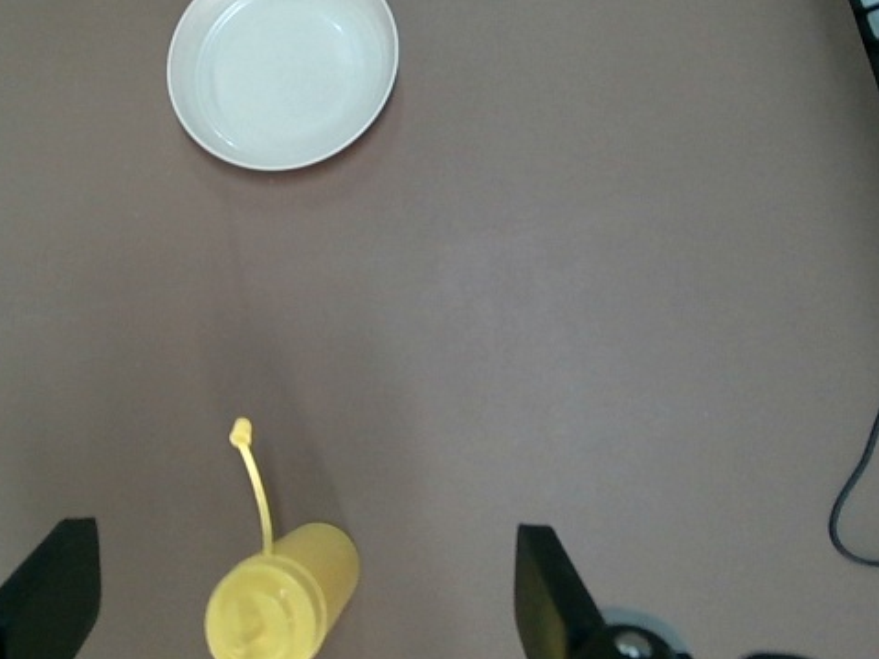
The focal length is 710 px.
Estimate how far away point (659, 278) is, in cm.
54.1
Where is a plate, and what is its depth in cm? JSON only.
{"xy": [285, 44], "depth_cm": 61.6}
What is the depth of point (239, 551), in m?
0.544
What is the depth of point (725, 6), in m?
0.576
